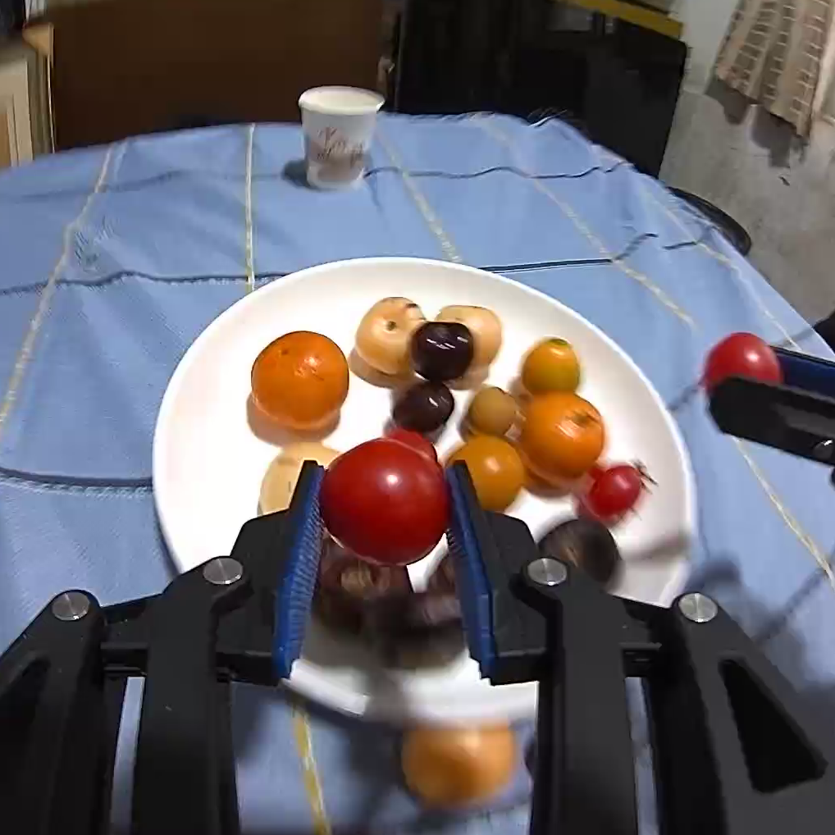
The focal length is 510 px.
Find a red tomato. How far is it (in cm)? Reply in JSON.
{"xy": [382, 491], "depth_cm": 10.8}
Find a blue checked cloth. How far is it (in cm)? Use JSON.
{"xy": [18, 332], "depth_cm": 27.5}
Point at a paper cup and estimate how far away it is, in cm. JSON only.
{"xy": [337, 113], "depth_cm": 39.0}
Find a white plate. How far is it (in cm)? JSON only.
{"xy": [209, 462], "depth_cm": 21.2}
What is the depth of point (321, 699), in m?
0.135
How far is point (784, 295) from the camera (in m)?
1.193
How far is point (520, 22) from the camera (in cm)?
106.6
